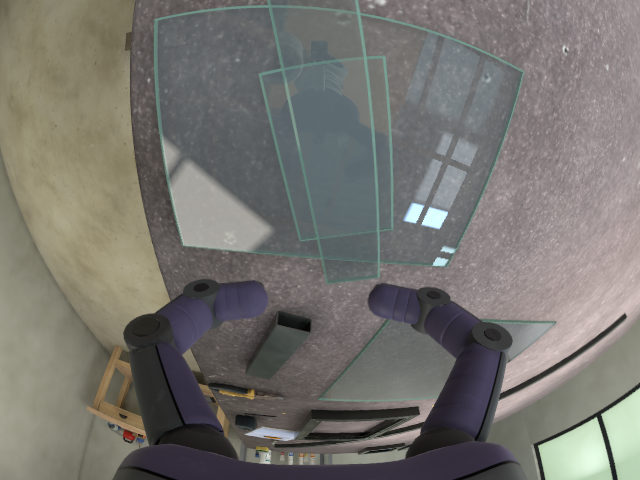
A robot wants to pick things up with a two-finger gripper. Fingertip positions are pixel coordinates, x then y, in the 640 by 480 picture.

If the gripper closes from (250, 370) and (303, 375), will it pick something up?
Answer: No

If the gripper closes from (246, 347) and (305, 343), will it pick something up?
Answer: Yes

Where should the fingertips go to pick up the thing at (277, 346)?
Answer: [[240, 346], [303, 351]]

